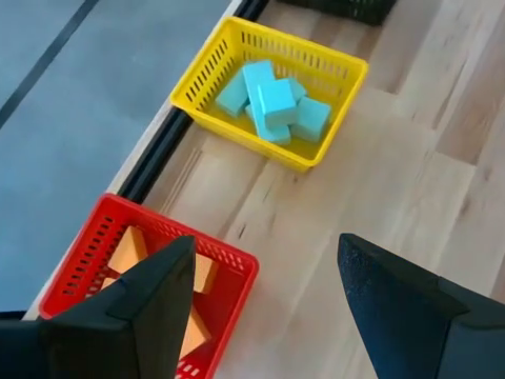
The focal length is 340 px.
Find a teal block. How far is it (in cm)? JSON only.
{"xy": [308, 126], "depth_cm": 32.1}
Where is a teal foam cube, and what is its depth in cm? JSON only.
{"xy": [276, 96], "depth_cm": 30.2}
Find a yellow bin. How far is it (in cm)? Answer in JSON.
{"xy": [329, 72], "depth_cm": 32.8}
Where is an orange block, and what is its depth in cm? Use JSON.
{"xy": [130, 248], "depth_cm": 31.3}
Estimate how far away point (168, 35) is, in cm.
153.1
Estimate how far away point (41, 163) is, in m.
1.41
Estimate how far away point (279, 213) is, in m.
0.33
